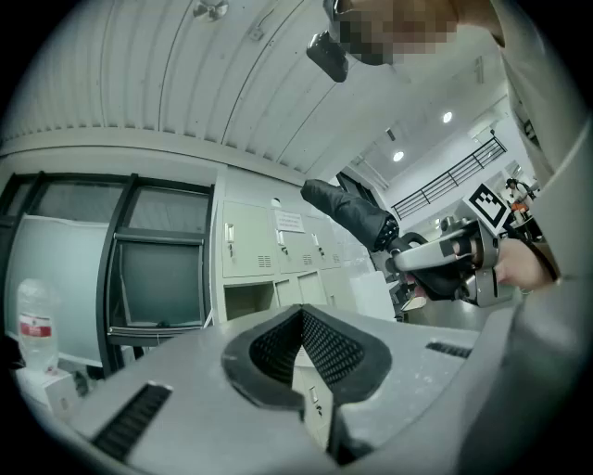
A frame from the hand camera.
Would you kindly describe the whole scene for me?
This is a wide fisheye view of an indoor room with a ribbed white ceiling, dark-framed windows and pale lockers along the wall. A gripper with dark textured pads is in the foreground, and a person on the right, whose face is blurred, has a hand at a metal and black device near a dark folded item.
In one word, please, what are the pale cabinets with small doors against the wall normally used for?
Storage
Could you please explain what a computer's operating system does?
An operating system manages the computer's hardware and lets other programs run on it.
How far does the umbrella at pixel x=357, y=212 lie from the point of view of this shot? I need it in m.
0.22
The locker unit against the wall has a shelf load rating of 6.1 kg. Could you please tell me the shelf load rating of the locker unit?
It is 6.1 kg.
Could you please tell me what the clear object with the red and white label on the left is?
It is a large clear plastic bottle.
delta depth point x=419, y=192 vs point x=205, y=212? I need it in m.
2.94
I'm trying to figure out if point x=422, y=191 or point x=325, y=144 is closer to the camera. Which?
point x=325, y=144
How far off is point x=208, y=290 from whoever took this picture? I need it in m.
1.05
